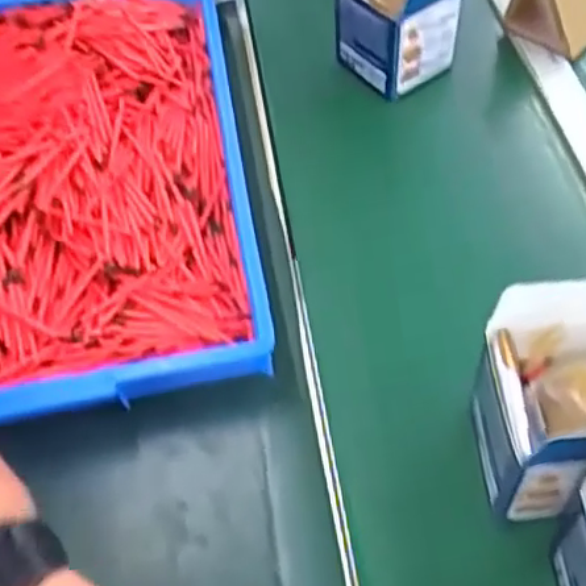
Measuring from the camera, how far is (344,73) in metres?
0.753

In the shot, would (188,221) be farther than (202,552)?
Yes

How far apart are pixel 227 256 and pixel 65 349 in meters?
0.125

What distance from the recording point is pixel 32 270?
1.945 feet

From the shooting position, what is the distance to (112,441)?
53.9cm

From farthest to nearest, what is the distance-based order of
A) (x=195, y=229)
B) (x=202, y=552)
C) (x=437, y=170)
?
1. (x=437, y=170)
2. (x=195, y=229)
3. (x=202, y=552)

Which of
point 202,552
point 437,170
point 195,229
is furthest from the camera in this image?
point 437,170

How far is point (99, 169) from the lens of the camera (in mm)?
614

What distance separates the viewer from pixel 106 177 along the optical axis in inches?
23.67

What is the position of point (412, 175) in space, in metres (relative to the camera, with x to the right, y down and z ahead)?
(0.107, -0.105, 0.681)

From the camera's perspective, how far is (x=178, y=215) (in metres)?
0.600

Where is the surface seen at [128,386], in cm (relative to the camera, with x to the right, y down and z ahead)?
(-9.9, 5.5, 50.2)

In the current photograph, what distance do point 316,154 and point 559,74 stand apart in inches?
9.84

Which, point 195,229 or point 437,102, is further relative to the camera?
point 437,102

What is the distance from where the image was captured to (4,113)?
67.1 cm

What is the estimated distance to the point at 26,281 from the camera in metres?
0.578

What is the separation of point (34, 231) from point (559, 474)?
1.328ft

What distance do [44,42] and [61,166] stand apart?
5.66 inches

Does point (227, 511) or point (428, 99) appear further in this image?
point (428, 99)

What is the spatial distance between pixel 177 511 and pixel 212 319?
121 millimetres

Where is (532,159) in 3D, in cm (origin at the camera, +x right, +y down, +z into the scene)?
(20.4, -11.3, 63.6)

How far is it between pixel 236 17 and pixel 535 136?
32.1cm

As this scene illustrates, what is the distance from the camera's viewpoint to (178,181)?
24.39 inches
